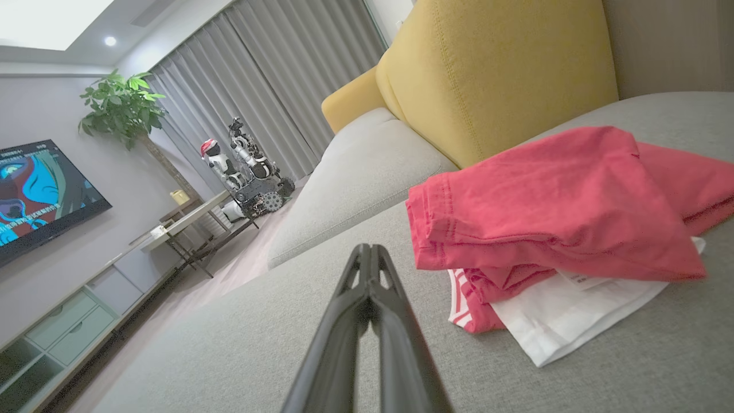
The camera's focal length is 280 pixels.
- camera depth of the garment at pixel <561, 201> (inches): 7.3
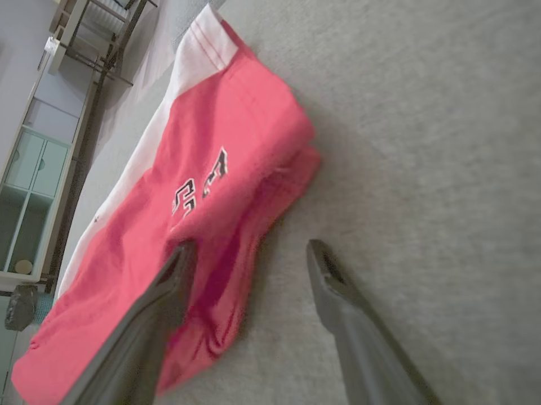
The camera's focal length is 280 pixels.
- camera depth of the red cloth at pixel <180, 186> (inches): 6.5
